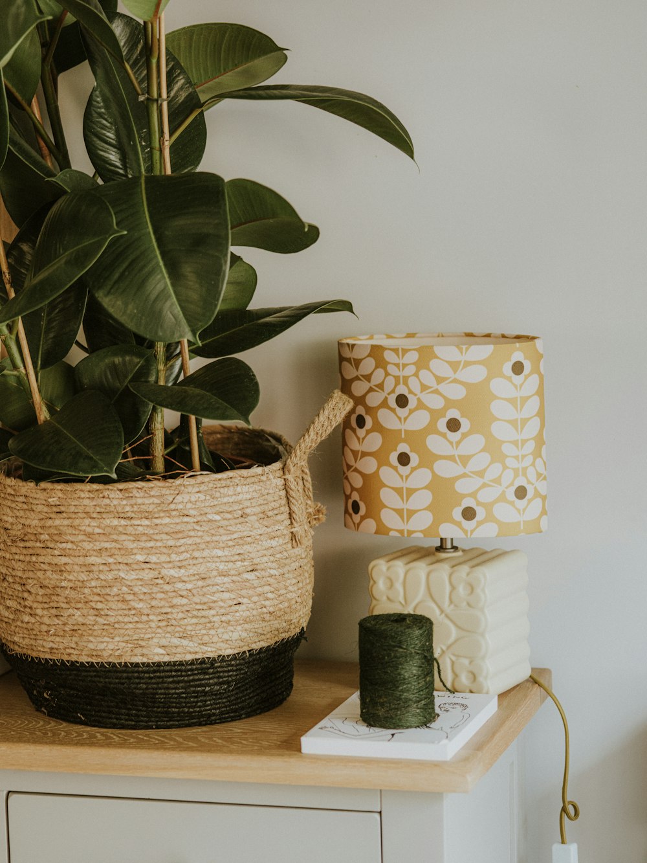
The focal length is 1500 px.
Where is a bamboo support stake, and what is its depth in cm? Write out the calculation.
Location: (165, 164)
Endpoints: (162, 15), (196, 468)
Size in pixels = √((196 − 162)² + (468 − 15)²) = 454 px
Actual size ≈ 44.7 cm
Depth = focal length × actual size ÷ size in pixels = 1500 × 44.7 ÷ 454 = 147.7 cm
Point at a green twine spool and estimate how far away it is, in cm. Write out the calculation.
Location: (396, 671)
Endpoints: (396, 614), (398, 728)
Size in pixels = √((398 − 396)² + (728 − 614)²) = 114 px
Actual size ≈ 10.6 cm
Depth = focal length × actual size ÷ size in pixels = 1500 × 10.6 ÷ 114 = 139.5 cm
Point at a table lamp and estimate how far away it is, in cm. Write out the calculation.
Location: (450, 487)
Endpoints: (427, 335), (479, 689)
Size in pixels = √((479 − 427)² + (689 − 335)²) = 358 px
Actual size ≈ 36.5 cm
Depth = focal length × actual size ÷ size in pixels = 1500 × 36.5 ÷ 358 = 152.9 cm
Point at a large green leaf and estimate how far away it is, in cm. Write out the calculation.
Location: (338, 106)
Endpoints: (209, 99), (410, 135)
Size in pixels = √((410 − 209)² + (135 − 99)²) = 204 px
Actual size ≈ 20.3 cm
Depth = focal length × actual size ÷ size in pixels = 1500 × 20.3 ÷ 204 = 149.3 cm
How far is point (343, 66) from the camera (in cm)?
171.3
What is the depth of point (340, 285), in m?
1.745
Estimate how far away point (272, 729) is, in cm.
146.9
